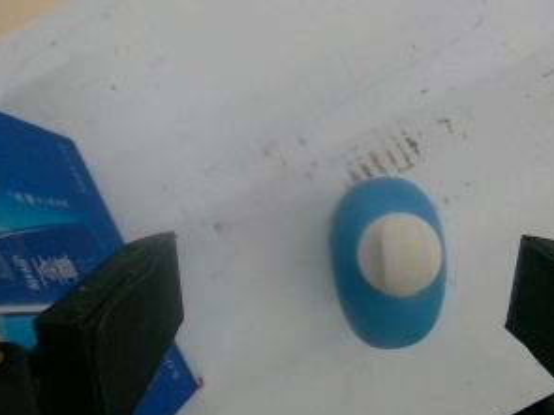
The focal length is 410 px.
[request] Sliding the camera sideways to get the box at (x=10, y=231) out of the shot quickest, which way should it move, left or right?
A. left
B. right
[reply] B.
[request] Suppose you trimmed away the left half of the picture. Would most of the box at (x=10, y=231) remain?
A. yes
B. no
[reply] B.
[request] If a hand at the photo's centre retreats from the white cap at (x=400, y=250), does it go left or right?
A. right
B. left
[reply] B.
